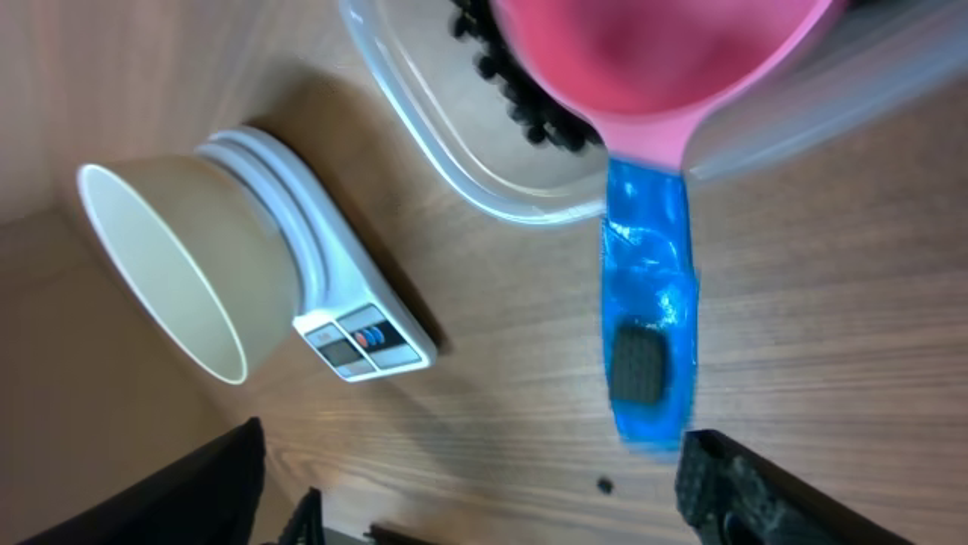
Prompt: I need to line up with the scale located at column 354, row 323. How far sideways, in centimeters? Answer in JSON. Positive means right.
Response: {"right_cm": -9.5}

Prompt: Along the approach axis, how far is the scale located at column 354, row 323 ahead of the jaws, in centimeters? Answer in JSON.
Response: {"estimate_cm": 24.8}

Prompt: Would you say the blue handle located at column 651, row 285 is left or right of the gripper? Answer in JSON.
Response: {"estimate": "right"}

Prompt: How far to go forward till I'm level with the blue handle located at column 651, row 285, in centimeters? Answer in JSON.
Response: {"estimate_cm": 3.4}

